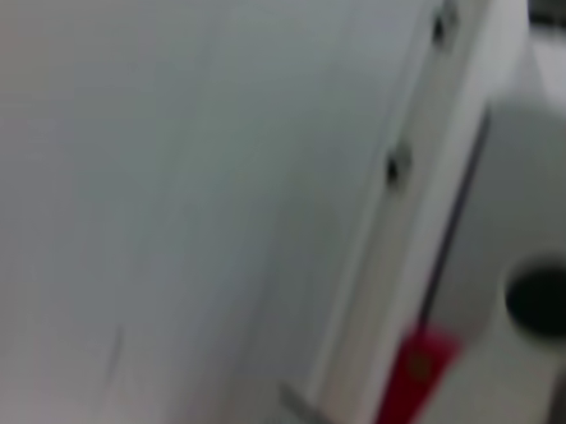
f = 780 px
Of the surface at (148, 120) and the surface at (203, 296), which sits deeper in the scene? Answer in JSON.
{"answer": "surface at (203, 296)"}
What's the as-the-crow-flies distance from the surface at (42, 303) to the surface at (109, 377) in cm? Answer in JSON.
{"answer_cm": 13.0}
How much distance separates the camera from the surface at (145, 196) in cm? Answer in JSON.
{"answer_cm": 61.3}
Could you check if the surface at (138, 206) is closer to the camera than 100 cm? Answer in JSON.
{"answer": true}
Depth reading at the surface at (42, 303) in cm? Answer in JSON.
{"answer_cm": 54.1}
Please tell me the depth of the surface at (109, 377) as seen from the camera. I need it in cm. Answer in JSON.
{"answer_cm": 64.5}
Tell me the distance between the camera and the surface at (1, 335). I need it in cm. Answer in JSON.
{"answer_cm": 51.2}
